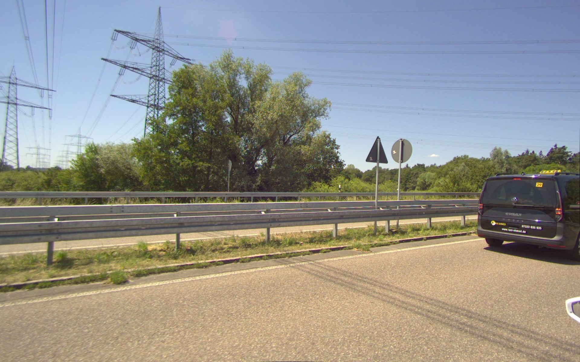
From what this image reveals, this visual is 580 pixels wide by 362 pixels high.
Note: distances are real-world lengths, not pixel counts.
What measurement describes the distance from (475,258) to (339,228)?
3701mm

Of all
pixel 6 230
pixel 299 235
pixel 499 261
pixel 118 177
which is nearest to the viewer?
pixel 6 230

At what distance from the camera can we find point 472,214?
229 inches

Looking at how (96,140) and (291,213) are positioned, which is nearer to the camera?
(291,213)

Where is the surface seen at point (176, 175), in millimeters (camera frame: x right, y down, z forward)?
(-9945, -620, 25502)

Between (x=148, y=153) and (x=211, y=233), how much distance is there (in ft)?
65.4

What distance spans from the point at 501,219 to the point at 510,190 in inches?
37.6

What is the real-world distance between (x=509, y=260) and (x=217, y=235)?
6.68m

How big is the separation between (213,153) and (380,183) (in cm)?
2921

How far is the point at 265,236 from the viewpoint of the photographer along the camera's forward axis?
6.99 metres

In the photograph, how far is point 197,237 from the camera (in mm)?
7561

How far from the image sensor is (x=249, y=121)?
30315mm

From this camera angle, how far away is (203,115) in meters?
26.5

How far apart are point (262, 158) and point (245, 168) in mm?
5117

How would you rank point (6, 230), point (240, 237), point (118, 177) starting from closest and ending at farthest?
point (6, 230) → point (240, 237) → point (118, 177)

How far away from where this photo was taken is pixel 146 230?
5379mm

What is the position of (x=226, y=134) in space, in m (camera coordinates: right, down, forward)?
(-5.94, -4.19, 26.96)

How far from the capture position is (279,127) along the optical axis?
2807 centimetres

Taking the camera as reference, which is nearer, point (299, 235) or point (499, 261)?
point (499, 261)

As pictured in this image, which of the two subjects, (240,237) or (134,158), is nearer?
(240,237)

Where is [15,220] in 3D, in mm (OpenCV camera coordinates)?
(-4626, 598, 4967)

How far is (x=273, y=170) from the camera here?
30061 mm

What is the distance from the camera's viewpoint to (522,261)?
5.53 m
